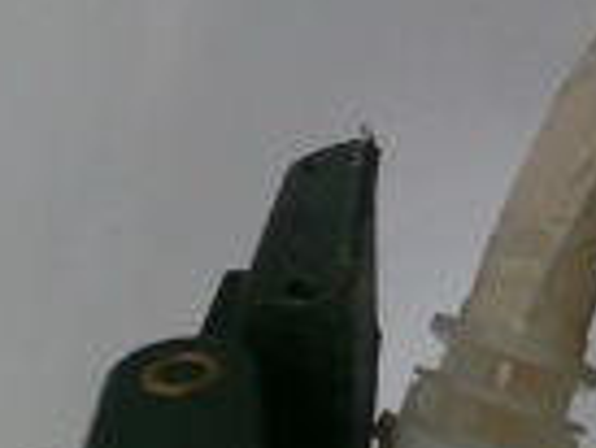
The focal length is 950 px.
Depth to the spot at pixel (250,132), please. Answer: Depth: 23.5 cm.
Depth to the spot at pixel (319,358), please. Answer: Depth: 7.7 cm.
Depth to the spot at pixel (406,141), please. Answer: Depth: 22.3 cm.
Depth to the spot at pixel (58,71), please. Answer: Depth: 25.1 cm.
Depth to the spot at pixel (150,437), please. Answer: Depth: 6.8 cm.
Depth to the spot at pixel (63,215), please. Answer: Depth: 24.8 cm.
